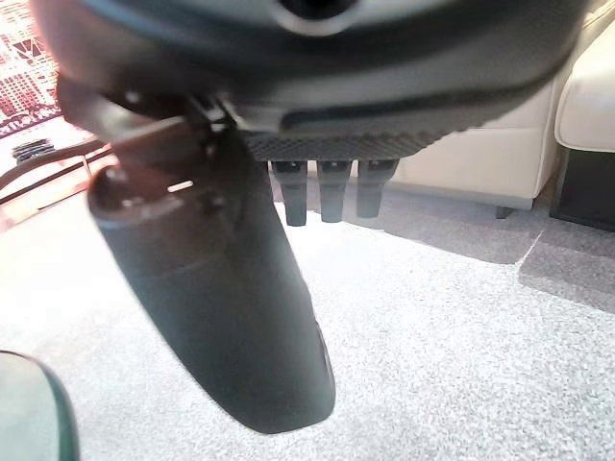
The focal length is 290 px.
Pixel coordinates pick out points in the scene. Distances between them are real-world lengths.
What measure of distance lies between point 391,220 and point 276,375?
787 millimetres

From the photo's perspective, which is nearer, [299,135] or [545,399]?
[299,135]

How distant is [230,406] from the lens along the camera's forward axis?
7.4 cm

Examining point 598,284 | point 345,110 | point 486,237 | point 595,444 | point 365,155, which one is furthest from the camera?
point 486,237

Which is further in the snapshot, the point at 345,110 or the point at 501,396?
the point at 501,396

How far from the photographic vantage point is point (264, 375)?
0.231 feet

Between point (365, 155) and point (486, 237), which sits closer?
point (365, 155)

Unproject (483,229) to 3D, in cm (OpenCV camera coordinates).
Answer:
(41.9, -2.4, 67.1)

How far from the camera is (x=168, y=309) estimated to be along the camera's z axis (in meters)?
0.060

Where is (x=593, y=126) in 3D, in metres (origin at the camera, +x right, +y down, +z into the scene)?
(0.427, -0.167, 0.417)

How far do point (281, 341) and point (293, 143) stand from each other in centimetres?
4.8

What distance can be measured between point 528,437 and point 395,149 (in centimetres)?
46.3

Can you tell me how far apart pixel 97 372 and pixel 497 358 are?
81.0 cm

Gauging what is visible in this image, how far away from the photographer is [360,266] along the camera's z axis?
696 millimetres

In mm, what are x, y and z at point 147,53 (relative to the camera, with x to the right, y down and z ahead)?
(-24, -29, 45)

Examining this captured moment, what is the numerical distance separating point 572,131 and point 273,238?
0.586m

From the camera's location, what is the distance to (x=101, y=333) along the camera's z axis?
77.0 cm

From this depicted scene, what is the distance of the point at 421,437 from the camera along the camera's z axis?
38.8cm

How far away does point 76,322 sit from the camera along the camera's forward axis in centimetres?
84.8

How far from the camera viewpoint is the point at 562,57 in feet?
0.155

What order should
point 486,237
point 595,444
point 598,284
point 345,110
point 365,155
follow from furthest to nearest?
1. point 486,237
2. point 598,284
3. point 595,444
4. point 365,155
5. point 345,110

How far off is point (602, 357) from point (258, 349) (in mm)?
552

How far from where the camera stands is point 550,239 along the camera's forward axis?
586mm
